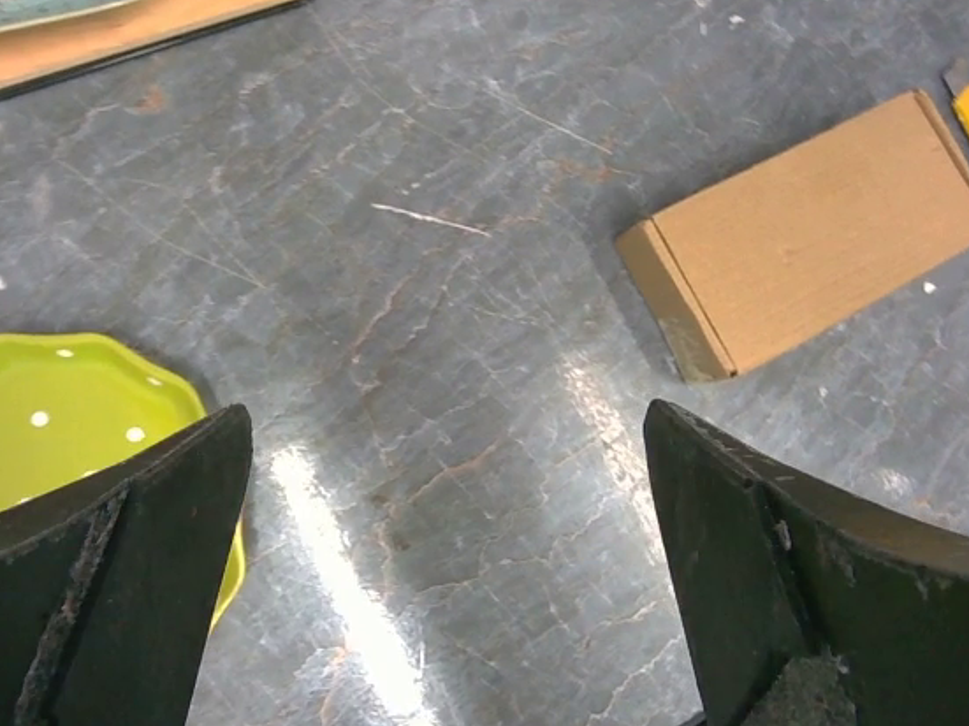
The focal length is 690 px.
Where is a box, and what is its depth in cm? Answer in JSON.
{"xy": [769, 255], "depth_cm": 35.7}
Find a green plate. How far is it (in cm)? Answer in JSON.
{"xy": [23, 413], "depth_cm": 34.5}
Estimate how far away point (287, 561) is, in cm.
36.2
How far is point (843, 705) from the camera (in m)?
0.075
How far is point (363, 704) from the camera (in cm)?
35.9
